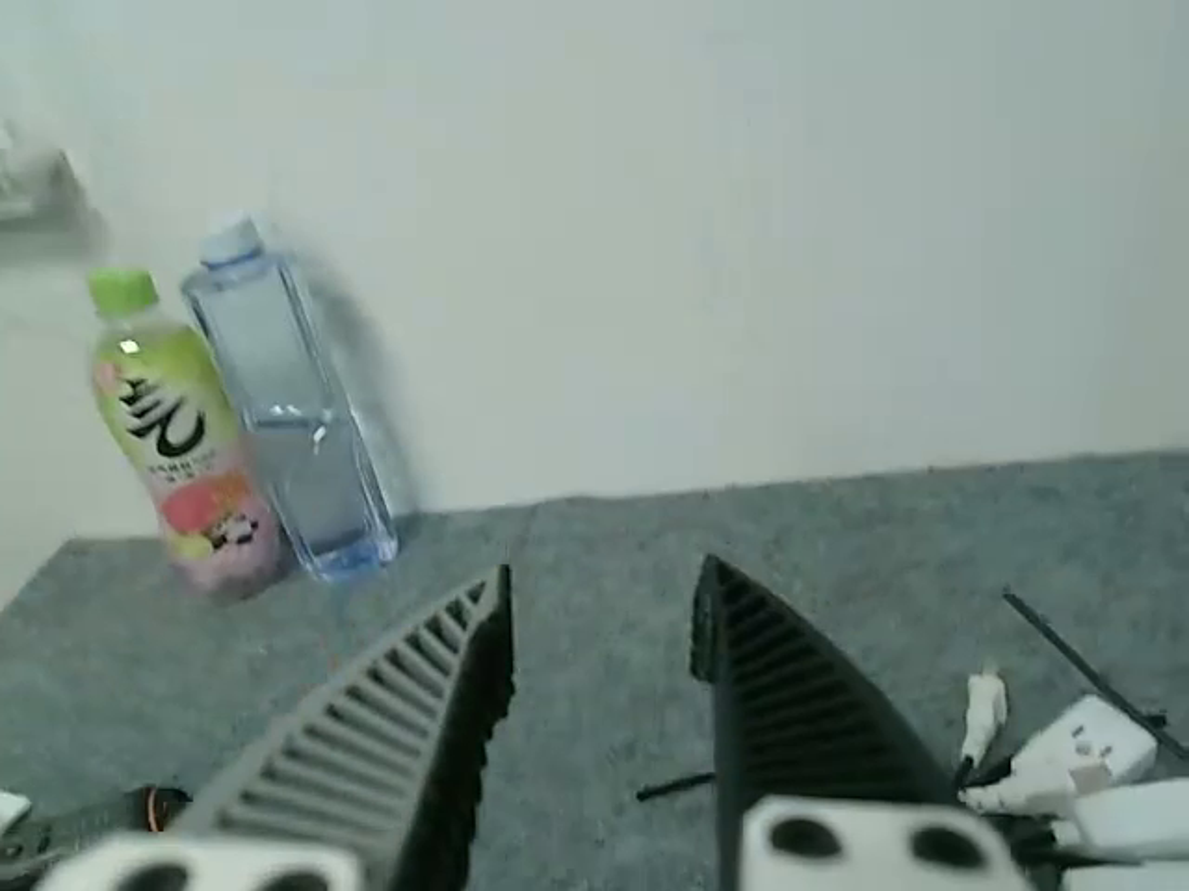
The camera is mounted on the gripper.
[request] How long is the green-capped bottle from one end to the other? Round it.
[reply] About 8 inches
